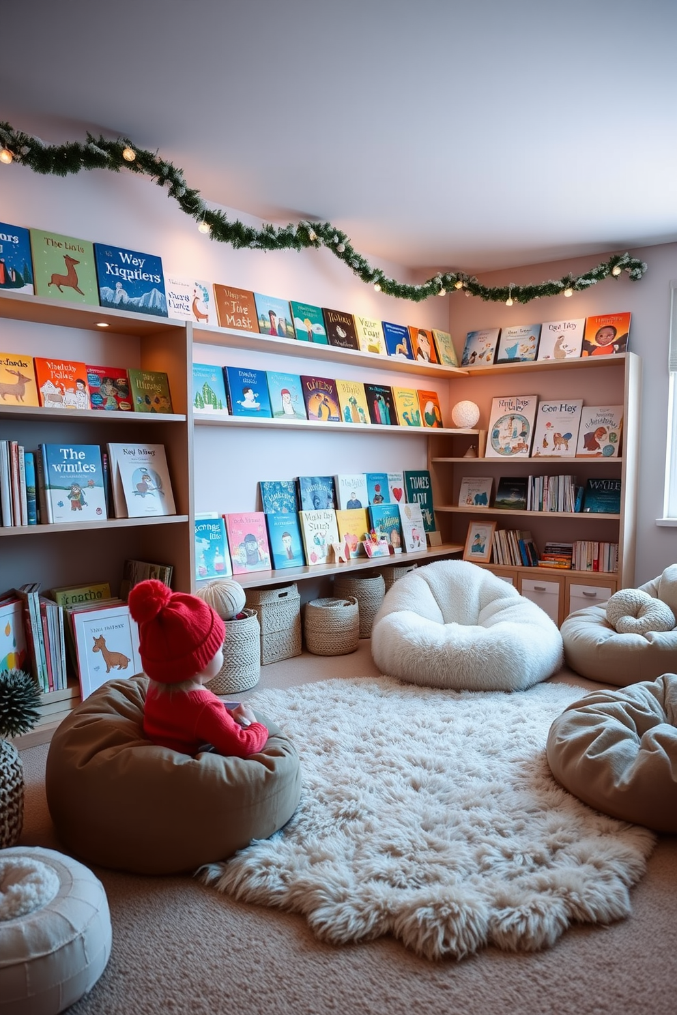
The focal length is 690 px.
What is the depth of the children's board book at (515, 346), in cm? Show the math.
Edge pixels: (498, 342), (538, 342)
Physical span ≈ 27.3 cm
Span in the image = 538 - 498 = 40 px
Depth = focal length · physical span / span in the image = 690 · 27.3 / 40 = 470.9 cm
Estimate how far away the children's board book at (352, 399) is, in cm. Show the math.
Edge pixels: (349, 381), (356, 423)
Physical span ≈ 26.7 cm
Span in the image = √((356 - 349)² + (423 - 381)²) = 43 px
Depth = focal length · physical span / span in the image = 690 · 26.7 / 43 = 428.4 cm
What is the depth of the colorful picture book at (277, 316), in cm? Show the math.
Edge pixels: (274, 297), (274, 336)
Physical span ≈ 21.3 cm
Span in the image = 336 - 297 = 39 px
Depth = focal length · physical span / span in the image = 690 · 21.3 / 39 = 376.8 cm
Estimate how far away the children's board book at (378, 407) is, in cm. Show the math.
Edge pixels: (376, 384), (384, 424)
Physical span ≈ 26.3 cm
Span in the image = √((384 - 376)² + (424 - 384)²) = 41 px
Depth = focal length · physical span / span in the image = 690 · 26.3 / 41 = 442.6 cm
